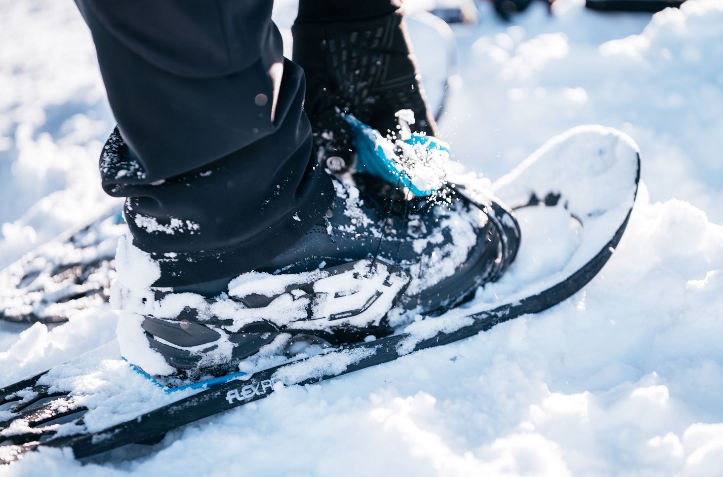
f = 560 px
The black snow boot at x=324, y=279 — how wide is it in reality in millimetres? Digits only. 114
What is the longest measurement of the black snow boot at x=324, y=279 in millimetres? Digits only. 290
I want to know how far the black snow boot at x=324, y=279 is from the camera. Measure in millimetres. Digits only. 386
